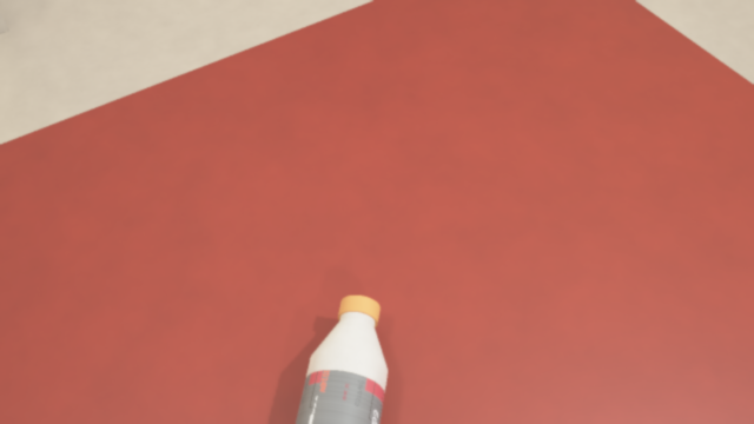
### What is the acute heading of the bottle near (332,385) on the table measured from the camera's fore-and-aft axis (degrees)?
8 degrees

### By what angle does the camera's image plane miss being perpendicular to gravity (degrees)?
37 degrees

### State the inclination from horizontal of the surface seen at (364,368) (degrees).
29 degrees

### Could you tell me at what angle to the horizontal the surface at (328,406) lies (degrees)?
12 degrees

